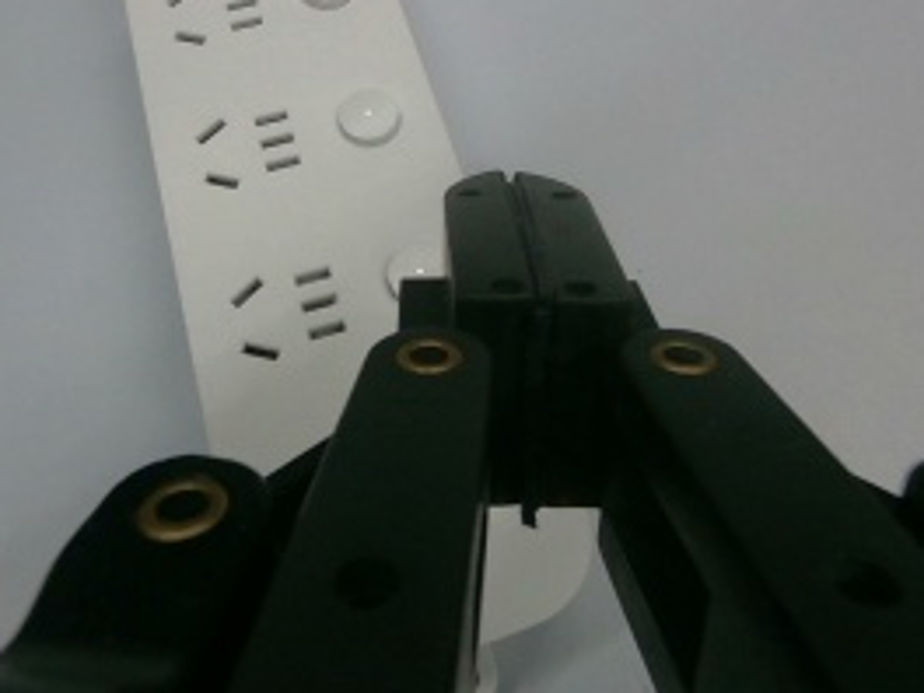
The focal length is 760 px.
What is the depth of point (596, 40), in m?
0.231
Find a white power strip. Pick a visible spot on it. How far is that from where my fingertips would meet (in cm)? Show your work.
Where the fingertips would meet: pixel (523, 286), depth ≈ 11.2 cm
White power strip: pixel (309, 169), depth ≈ 17.5 cm
Ahead = object depth - fingertip depth = 17.5 - 11.2 = 6.3 cm
Right of the fingertips ≈ -4.3 cm
Down from the fingertips ≈ -2.6 cm
Distance = sqrt(ahead^2 + right^2 + down^2) = sqrt(6.3^2 + (-4.3)^2 + (-2.6)^2) = 8.1 cm
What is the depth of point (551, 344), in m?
0.084
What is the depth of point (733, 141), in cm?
21.8
